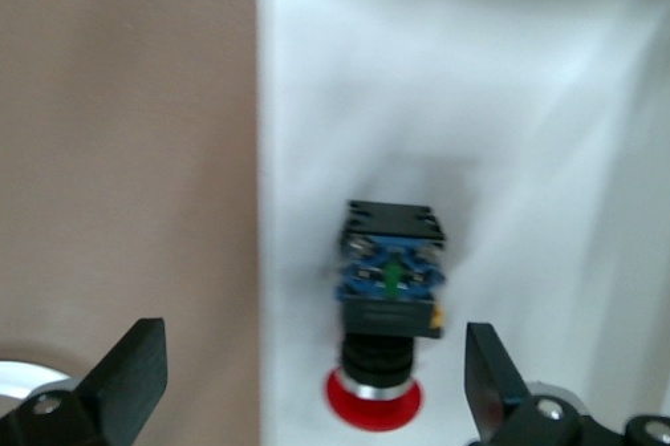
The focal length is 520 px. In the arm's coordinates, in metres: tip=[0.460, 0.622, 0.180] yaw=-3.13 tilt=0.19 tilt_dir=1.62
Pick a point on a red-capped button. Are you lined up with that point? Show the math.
Red-capped button: at (388, 312)
Spot straight below the gripper: (324, 266)
Error right in the picture ≈ 0.022 m
Error up in the picture ≈ 0.002 m
Picture right, in the arm's axes = (cos(yaw), sin(yaw)) = (cos(-3.13), sin(-3.13)) = (-1.000, -0.012)
Picture up, in the arm's axes = (-sin(yaw), cos(yaw)) = (0.012, -1.000)
Move = error right × picture right + error up × picture up = 0.022 × (-1.000, -0.012) + 0.002 × (0.012, -1.000) = (-0.022, -0.002) m
Target = tip + move = (0.460, 0.622) + (-0.022, -0.002) = (0.438, 0.620) m
Distance to move = √((-0.022)² + (-0.002)²) = 0.022 m
Lined up (within 0.02 m)? 0.022 ≥ 0.02, so no
